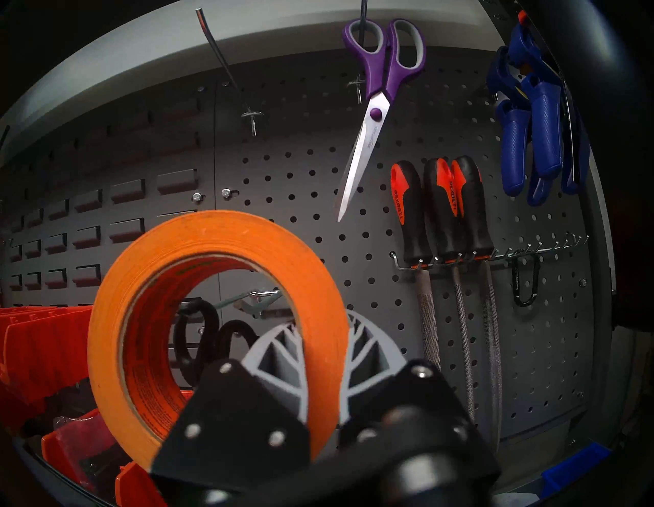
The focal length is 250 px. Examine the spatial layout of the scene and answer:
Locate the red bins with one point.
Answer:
(42, 347)

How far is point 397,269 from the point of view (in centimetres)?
26.1

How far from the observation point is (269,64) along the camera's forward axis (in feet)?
0.961

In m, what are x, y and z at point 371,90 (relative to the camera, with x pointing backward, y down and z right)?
(-0.188, -0.129, 0.039)

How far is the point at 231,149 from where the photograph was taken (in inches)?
11.10

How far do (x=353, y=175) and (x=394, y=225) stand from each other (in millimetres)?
102

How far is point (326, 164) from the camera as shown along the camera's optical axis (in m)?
0.275

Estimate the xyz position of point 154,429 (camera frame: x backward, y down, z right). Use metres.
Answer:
(-0.083, 0.071, -0.067)

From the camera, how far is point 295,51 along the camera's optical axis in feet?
1.361

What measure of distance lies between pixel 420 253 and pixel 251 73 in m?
0.300

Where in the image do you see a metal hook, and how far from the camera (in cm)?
(259, 297), 26.2 cm

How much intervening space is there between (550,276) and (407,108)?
0.851 feet

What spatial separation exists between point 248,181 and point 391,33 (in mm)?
204

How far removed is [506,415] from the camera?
236mm

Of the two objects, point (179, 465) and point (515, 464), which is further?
point (515, 464)

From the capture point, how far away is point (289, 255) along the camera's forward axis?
3.65 inches

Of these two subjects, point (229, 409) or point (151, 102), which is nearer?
point (229, 409)

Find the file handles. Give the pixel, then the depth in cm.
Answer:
(438, 209), 23.8 cm

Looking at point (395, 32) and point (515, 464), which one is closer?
point (395, 32)

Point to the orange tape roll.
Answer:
(215, 318)

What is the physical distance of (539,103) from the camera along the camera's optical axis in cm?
16.9

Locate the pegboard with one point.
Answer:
(352, 199)
